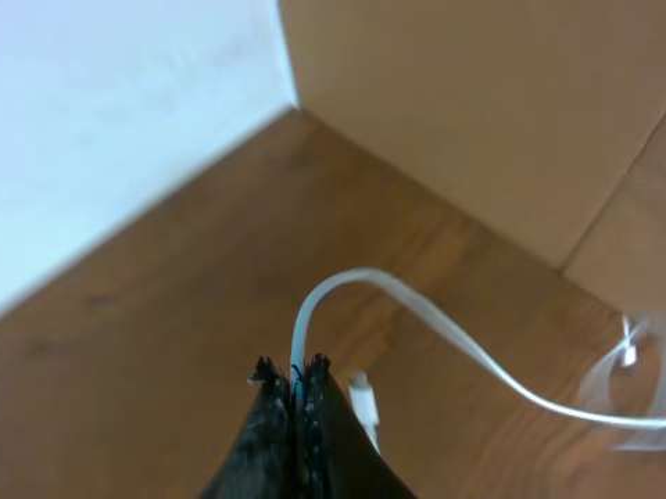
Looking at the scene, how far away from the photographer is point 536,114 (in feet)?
1.269

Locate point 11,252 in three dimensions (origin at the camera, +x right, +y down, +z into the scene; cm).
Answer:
(-36.8, 0.4, 47.8)

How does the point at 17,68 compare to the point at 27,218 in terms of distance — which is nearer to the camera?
the point at 17,68

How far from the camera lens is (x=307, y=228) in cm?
53.9

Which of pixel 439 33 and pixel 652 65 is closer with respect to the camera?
pixel 652 65

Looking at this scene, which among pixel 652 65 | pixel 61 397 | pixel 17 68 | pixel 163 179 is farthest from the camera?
pixel 163 179

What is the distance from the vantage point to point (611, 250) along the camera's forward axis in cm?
42.0

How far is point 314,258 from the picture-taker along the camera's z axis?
1.686ft

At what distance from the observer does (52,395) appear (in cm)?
44.4

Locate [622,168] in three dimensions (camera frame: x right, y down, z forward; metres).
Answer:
(0.218, -0.062, 0.364)

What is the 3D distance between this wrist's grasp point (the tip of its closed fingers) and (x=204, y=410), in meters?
0.372

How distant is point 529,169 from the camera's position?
429mm

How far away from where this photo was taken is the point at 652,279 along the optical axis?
410 mm

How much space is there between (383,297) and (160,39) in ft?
1.200

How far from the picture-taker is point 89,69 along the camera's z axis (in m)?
0.430

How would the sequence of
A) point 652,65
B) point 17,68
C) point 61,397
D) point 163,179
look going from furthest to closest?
point 163,179 > point 61,397 > point 17,68 > point 652,65

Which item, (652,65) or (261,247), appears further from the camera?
(261,247)

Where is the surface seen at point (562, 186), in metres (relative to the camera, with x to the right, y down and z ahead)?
(0.199, -0.055, 0.414)

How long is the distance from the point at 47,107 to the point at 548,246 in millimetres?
522

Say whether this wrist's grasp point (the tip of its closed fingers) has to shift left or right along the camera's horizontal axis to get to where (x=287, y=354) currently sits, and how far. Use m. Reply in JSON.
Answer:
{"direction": "left", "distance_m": 0.036}

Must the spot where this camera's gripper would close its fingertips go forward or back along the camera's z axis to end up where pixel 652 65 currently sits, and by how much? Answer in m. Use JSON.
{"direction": "forward", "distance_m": 0.210}

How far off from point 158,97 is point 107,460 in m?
0.391

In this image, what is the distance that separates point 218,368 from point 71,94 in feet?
1.041

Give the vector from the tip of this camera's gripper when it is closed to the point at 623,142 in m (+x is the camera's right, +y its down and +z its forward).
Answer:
(0.221, -0.113, 0.255)

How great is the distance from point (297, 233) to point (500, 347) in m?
0.246

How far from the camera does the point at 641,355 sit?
43.1 cm

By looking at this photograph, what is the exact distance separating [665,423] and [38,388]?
0.588m
